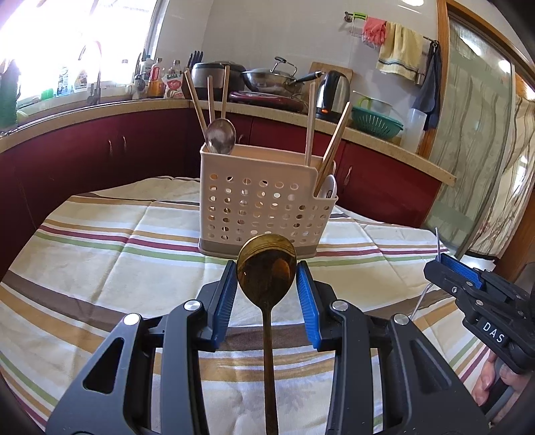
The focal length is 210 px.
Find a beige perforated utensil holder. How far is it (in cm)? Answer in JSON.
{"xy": [255, 191], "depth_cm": 23.7}
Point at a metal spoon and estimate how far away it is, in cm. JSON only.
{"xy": [220, 135], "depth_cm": 22.9}
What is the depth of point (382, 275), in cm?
30.2
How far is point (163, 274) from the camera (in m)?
0.232
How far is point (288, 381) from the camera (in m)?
0.151
